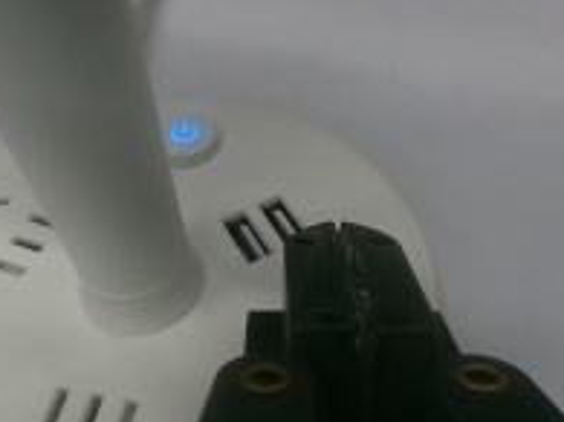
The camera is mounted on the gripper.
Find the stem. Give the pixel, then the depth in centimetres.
(44, 102), 7.8 cm
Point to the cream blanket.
No cream blanket in view, so I can't say.
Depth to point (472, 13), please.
23.2 cm
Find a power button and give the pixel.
(183, 134)
